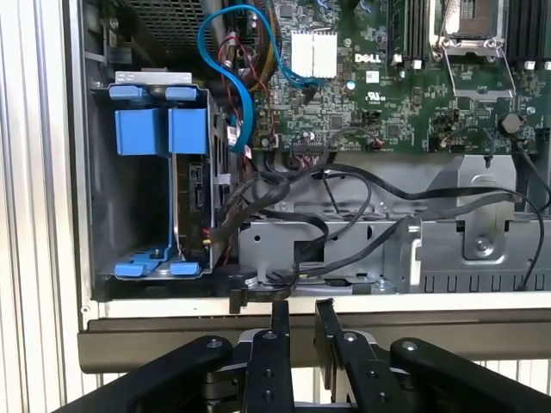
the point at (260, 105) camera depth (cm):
33
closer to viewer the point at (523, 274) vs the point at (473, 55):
point at (523, 274)
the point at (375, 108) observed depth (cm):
34
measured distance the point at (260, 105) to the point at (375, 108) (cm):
12
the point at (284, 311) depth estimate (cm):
14
